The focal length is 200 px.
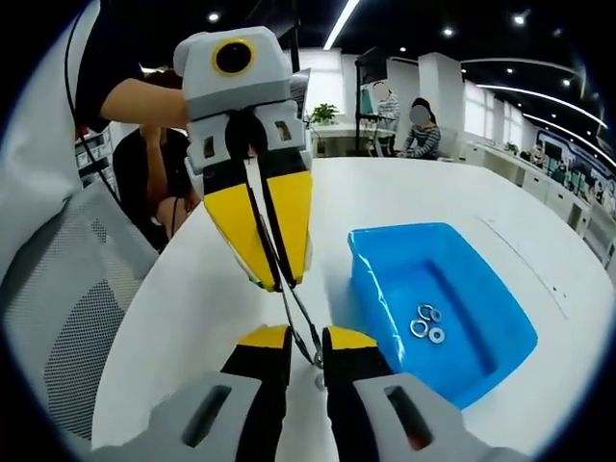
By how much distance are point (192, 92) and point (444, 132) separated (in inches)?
92.77

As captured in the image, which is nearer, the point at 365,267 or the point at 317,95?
the point at 365,267

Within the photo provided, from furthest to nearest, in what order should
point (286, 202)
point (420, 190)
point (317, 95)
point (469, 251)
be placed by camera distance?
1. point (317, 95)
2. point (420, 190)
3. point (469, 251)
4. point (286, 202)

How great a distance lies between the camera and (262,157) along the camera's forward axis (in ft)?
0.322

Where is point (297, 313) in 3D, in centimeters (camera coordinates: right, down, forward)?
(-1.0, 7.0, 17.1)

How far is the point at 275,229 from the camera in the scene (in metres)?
0.079

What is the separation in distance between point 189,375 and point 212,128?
0.186 metres

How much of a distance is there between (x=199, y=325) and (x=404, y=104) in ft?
16.115

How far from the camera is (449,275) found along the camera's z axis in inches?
6.92

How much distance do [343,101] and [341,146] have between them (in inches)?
71.76

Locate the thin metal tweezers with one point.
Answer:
(300,304)

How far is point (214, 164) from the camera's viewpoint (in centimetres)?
9.3

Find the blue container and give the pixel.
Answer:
[482,372]

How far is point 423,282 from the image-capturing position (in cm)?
18.6

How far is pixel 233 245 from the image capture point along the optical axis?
7.1 centimetres

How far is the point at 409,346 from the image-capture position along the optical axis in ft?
0.425

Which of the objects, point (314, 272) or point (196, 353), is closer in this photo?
point (196, 353)

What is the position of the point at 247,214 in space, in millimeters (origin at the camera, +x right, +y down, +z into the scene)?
(-24, -8, 77)

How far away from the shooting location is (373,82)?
1374 millimetres
